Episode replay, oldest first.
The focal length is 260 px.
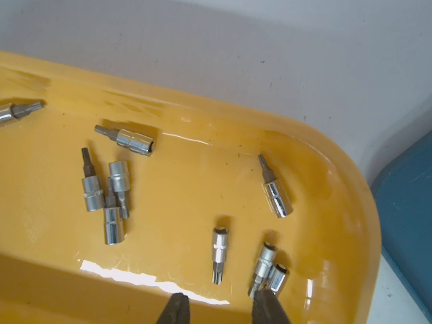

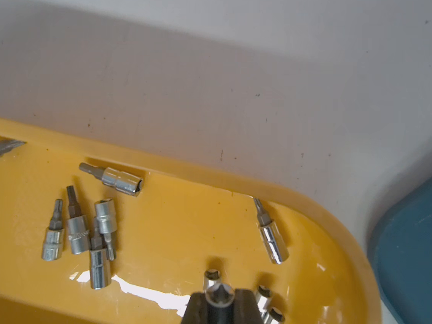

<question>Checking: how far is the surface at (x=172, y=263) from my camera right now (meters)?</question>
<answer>0.162 m</answer>
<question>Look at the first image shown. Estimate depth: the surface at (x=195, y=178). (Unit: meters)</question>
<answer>0.166 m</answer>
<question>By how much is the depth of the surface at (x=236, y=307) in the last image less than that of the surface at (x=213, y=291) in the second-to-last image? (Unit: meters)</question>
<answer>0.091 m</answer>
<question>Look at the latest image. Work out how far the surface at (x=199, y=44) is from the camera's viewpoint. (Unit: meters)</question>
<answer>0.152 m</answer>
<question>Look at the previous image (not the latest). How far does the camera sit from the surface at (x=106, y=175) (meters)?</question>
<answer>0.161 m</answer>
